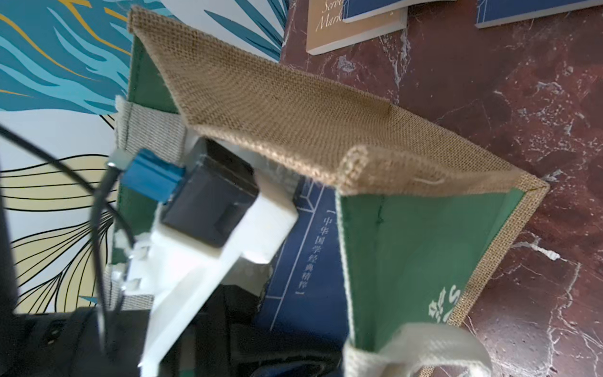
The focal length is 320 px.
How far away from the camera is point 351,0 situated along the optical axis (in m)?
0.372

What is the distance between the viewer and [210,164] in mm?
118

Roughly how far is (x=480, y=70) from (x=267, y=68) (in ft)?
0.626

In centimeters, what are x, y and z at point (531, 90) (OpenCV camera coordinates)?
(18.9, -7.6, 24.6)

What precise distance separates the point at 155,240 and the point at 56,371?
73mm

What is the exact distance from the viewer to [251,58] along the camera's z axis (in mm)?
223

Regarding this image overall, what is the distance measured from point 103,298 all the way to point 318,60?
0.373 meters

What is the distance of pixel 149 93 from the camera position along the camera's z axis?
21.1 cm

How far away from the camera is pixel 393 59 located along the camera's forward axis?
1.162 feet

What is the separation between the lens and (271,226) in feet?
0.423

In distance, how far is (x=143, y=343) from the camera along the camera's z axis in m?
0.156

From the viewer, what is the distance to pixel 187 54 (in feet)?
0.644

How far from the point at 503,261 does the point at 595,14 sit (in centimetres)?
18.6

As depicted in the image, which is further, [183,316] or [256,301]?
[256,301]

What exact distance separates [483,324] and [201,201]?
0.266m

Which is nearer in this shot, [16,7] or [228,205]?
[228,205]

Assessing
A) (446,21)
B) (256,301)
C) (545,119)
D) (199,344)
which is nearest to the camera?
(199,344)

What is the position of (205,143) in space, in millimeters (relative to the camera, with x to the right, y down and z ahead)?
(-33, -15, 125)

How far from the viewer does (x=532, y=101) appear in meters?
0.244

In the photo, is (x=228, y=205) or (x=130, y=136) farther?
(x=130, y=136)

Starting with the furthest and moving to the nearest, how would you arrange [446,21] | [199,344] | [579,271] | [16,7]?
[16,7], [446,21], [579,271], [199,344]

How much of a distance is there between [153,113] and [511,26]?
0.284 m

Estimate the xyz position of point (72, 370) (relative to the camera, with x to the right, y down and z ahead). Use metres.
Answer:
(-0.095, 0.072, 0.146)
